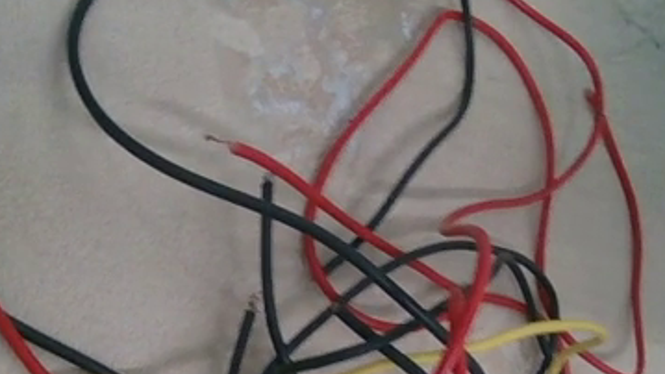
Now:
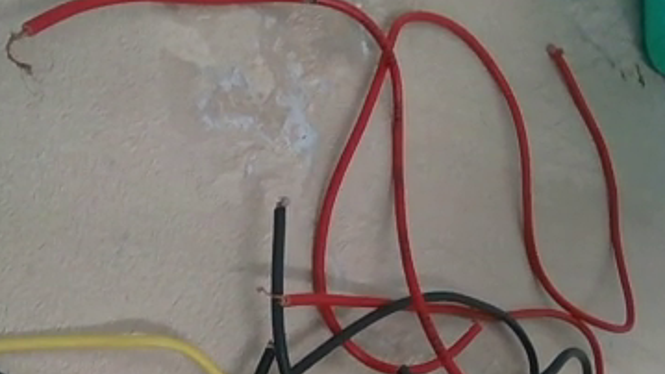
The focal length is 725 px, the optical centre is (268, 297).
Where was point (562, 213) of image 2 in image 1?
[606, 193]
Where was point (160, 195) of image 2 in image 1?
[215, 175]
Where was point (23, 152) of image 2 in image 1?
[91, 137]
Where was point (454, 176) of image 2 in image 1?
[496, 157]
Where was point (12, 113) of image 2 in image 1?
[81, 101]
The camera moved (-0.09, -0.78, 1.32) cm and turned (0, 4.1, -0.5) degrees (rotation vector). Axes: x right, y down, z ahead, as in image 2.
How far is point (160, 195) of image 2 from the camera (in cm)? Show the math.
Match in image 1: (215, 175)
Lens distortion: small
With the camera's turn undone = (215, 175) rotated by (0, -4.1, 0.5) degrees = (164, 173)
Disparity in y = 173 - 195 = -22 px
Pixels from centre = 173 - 297 = -124 px
Depth = (focal length * move down - pixels from centre * move ahead) / disparity = (725 * (-0.78) - (-124) * 1.32) / (-22) = (-565.5 - (-163.68)) / (-22) = -401.82 / (-22) = 18.3 cm
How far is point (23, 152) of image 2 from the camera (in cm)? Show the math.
Match in image 1: (91, 137)
Lens distortion: small
With the camera's turn undone = (91, 137) rotated by (0, -4.1, 0.5) degrees = (36, 132)
Disparity in y = 132 - 152 = -20 px
Pixels from centre = 132 - 297 = -165 px
Depth = (focal length * move down - pixels from centre * move ahead) / disparity = (725 * (-0.78) - (-165) * 1.32) / (-20) = (-565.5 - (-217.8)) / (-20) = -347.7 / (-20) = 17.4 cm
